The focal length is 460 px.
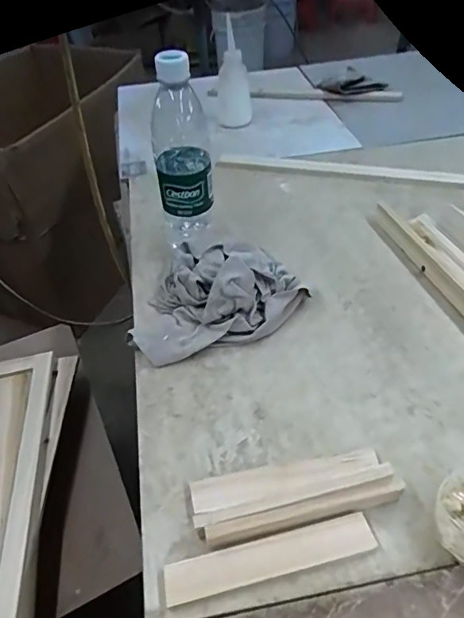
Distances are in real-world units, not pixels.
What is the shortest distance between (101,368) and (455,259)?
1276mm

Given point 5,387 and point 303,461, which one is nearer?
point 303,461

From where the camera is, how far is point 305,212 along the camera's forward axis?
638mm

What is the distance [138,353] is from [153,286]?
9.4 cm

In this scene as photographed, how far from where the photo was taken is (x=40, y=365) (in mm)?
760

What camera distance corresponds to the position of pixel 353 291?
1.759 feet

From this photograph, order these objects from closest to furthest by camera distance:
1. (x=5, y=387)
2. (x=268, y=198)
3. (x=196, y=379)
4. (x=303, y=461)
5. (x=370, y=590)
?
(x=370, y=590) → (x=303, y=461) → (x=196, y=379) → (x=268, y=198) → (x=5, y=387)

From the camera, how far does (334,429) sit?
16.59 inches

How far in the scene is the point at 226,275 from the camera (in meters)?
0.466

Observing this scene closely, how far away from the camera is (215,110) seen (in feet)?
2.587

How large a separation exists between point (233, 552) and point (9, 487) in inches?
16.58

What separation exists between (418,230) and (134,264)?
0.354 meters

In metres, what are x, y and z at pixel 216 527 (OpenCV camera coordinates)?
(-0.011, 0.161, 0.341)

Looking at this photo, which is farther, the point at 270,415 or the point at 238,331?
the point at 238,331

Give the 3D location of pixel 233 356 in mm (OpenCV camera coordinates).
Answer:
(1, 49, 479)

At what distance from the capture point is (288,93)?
2.997 ft

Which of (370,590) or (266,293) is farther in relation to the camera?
(266,293)

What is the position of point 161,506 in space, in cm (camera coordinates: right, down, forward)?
(-5.7, 16.1, 37.9)

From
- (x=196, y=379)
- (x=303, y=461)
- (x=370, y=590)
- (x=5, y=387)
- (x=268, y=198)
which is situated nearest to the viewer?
(x=370, y=590)

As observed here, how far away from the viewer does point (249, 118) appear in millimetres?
815

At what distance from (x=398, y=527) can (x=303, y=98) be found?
77.4 centimetres

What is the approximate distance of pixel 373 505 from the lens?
368mm

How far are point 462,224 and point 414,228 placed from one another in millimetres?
52
